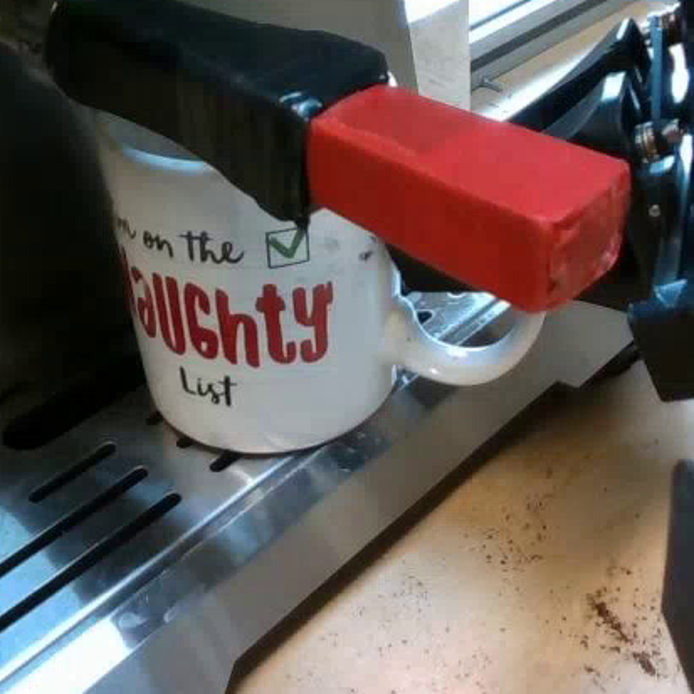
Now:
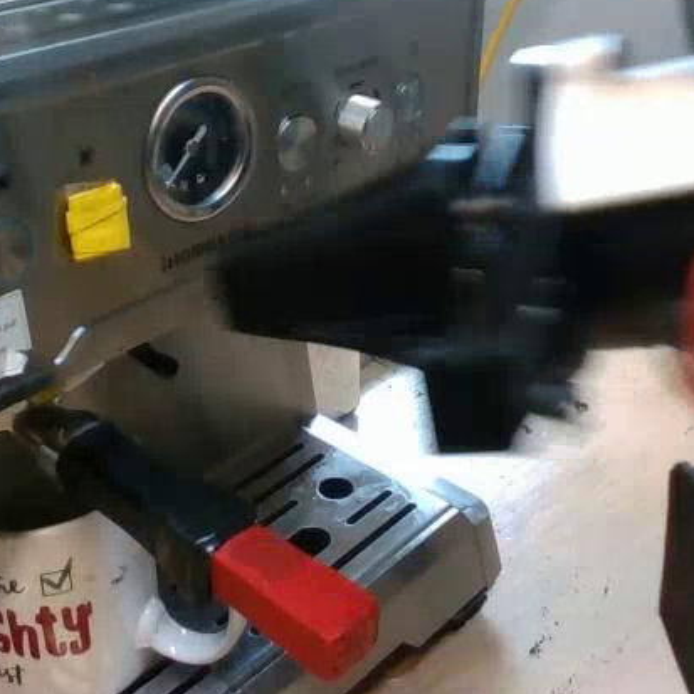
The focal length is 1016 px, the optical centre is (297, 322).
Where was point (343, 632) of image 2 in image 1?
[570, 211]
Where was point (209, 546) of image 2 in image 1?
[302, 107]
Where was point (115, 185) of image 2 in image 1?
out of view
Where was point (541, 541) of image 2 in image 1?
out of view
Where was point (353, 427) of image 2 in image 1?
hidden
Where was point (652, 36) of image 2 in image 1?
out of view
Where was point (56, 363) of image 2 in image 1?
out of view
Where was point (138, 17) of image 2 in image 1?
out of view
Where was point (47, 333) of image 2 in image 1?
out of view
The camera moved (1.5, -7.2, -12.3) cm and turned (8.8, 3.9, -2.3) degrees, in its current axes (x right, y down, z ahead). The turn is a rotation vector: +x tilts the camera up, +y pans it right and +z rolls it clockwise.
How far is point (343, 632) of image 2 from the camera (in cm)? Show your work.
Match in image 1: (570, 211)
Lens distortion: small
Without the rotation = (570, 211) rotated by (-8.8, -3.9, 2.3) degrees = (497, 377)
Parallax in y = 377 − 632 = -255 px
Pixels from centre = 377 − 322 = 55 px
Depth = (focal length × move down − pixels from centre × move ahead) ÷ parallax = (1016 × (-7.2) − 55 × (-12.3)) ÷ (-255) = (-7315.2 − (-676.5)) ÷ (-255) = -6638.7 ÷ (-255) = 26.0 cm
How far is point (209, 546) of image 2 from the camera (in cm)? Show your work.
Match in image 1: (302, 107)
Lens distortion: small
Without the rotation = (302, 107) rotated by (-8.8, -3.9, 2.3) degrees = (239, 265)
Parallax in y = 265 − 546 = -281 px
Pixels from centre = 265 − 322 = -57 px
Depth = (focal length × move down − pixels from centre × move ahead) ÷ parallax = (1016 × (-7.2) − (-57) × (-12.3)) ÷ (-281) = (-7315.2 − 701.1) ÷ (-281) = -8016.3 ÷ (-281) = 28.5 cm
